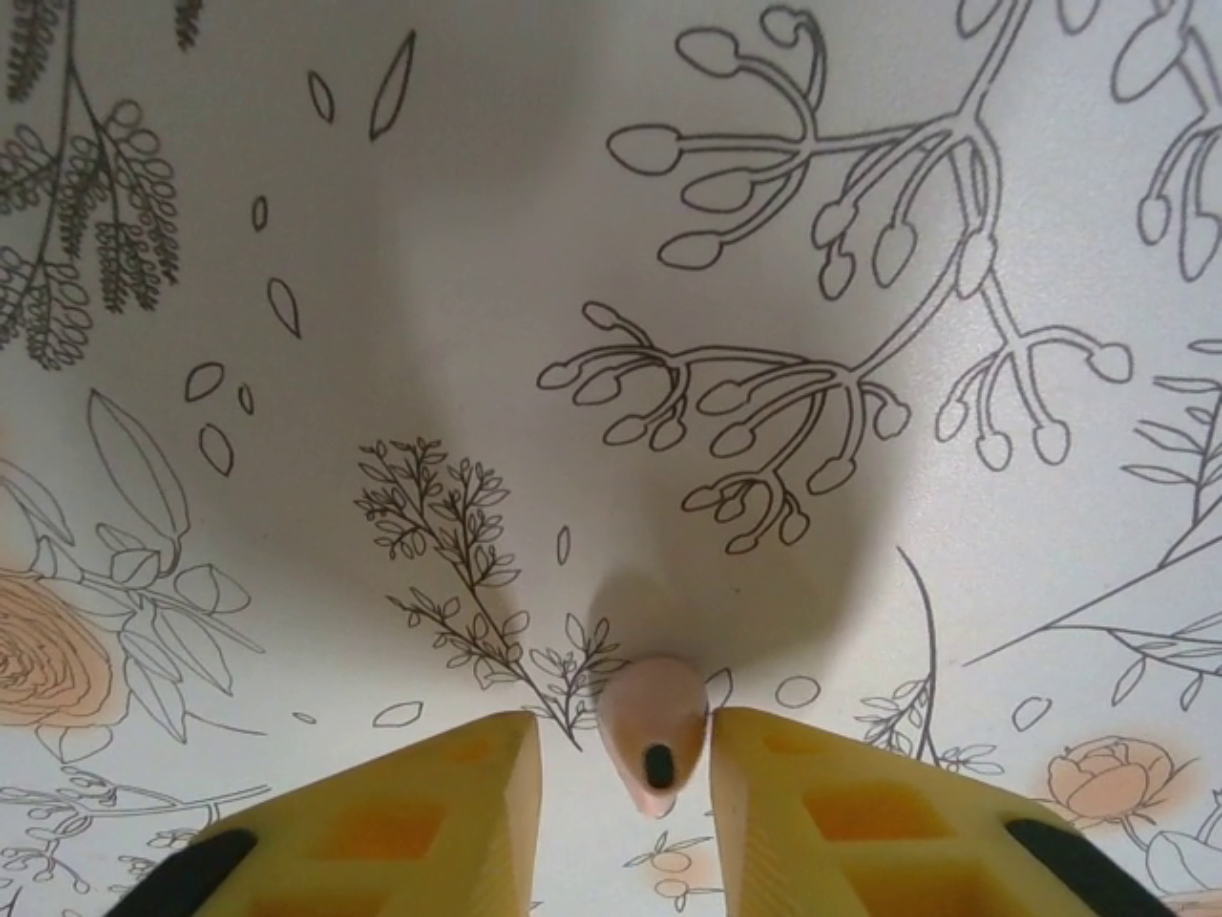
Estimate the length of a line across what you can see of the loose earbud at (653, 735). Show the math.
Actual size ≈ 1.9 cm
Opposite edges: (653, 658), (653, 816)
Size in the image = 816 - 658 = 158 px
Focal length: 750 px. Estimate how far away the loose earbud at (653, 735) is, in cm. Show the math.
Distance from the camera = focal length * actual size / size in the image = 750 * 1.9 / 158 = 9.0 cm
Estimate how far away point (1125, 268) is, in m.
0.064
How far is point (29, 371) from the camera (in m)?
0.079
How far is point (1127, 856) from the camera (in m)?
0.113
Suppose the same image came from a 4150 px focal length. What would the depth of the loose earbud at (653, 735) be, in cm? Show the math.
Distance from the camera = focal length * actual size / size in the image = 4150 * 1.9 / 158 = 49.9 cm
